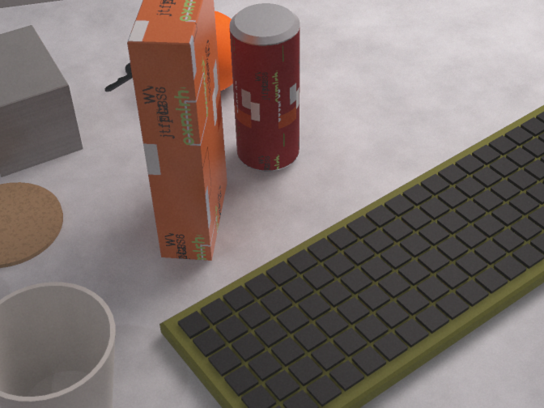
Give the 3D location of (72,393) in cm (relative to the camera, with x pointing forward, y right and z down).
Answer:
(49.9, -11.4, 10.8)

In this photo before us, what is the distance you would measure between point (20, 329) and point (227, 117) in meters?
0.304

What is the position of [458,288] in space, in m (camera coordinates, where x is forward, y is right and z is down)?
(0.624, 0.131, 0.059)

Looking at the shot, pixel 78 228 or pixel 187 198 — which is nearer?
pixel 187 198

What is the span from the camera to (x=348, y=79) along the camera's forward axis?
82.5cm

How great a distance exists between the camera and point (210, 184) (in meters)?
0.637

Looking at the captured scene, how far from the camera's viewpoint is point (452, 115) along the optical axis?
2.577ft

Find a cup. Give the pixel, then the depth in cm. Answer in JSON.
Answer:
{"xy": [46, 348], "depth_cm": 57.9}

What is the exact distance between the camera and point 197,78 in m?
0.561

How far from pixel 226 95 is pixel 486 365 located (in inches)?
13.85

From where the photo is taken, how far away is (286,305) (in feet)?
2.019

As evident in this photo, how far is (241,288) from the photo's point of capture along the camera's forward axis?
2.056ft

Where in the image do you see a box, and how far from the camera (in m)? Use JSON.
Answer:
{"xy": [180, 121], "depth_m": 0.573}

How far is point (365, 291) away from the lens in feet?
2.044

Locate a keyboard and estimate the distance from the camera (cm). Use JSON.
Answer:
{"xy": [403, 270], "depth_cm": 63.6}

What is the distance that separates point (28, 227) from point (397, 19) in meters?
0.431

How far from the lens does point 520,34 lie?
871 mm

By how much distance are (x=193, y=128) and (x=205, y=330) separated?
0.459ft
